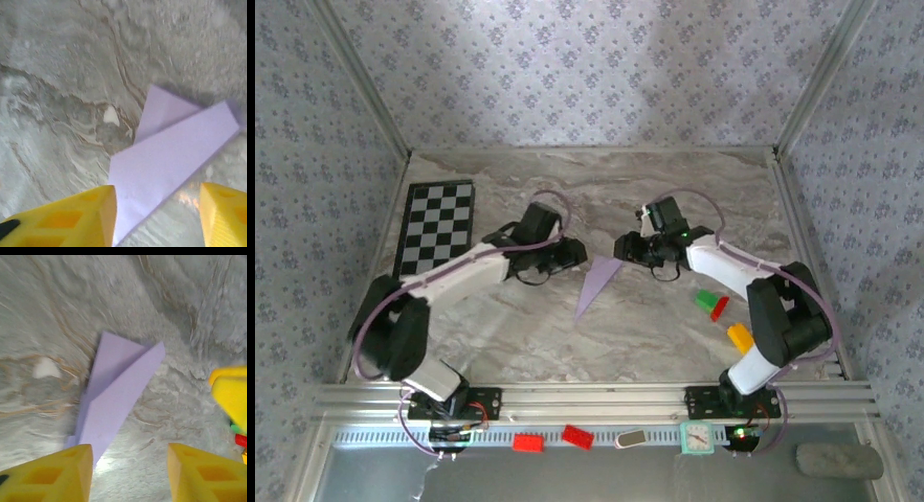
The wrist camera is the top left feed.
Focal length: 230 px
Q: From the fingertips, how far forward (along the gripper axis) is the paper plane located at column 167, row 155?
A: 75mm
